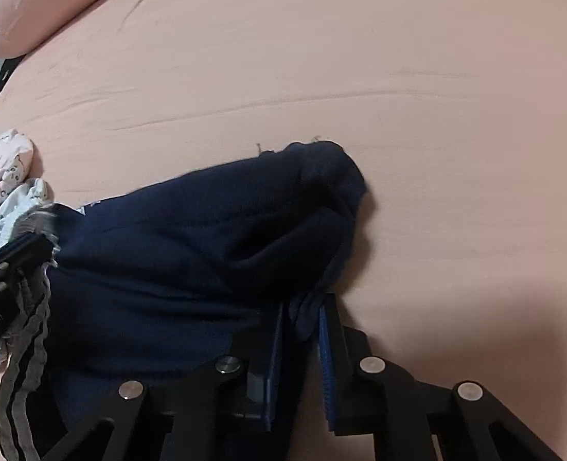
Query: Guess how far point (444, 213) is from the lens.
1. 5.8 cm
2. 12.2 cm
3. 25.7 cm
Result: 2.
Query: the depth at point (535, 188)?
1. 24.1 cm
2. 11.0 cm
Result: 2.
Query: Along the viewing direction, how far away is point (521, 82)?
1. 13.0 cm
2. 8.3 cm
Result: 1.
Query: Estimate the distance between the camera and point (344, 111).
1. 10.4 cm
2. 15.9 cm
Result: 2.
Query: Point (507, 226) nearer to the lens than point (471, 1)?
1. Yes
2. No
Result: 1.
Query: How far apart are point (521, 82) and point (343, 415) in real space, point to point?
1. 70.4 cm
2. 9.7 cm
3. 18.7 cm
4. 36.3 cm
Result: 3.
Query: What is the true 3D distance from point (507, 226) to point (535, 188)?
1. 0.7 cm
2. 1.4 cm
3. 0.4 cm
4. 2.6 cm
Result: 4.
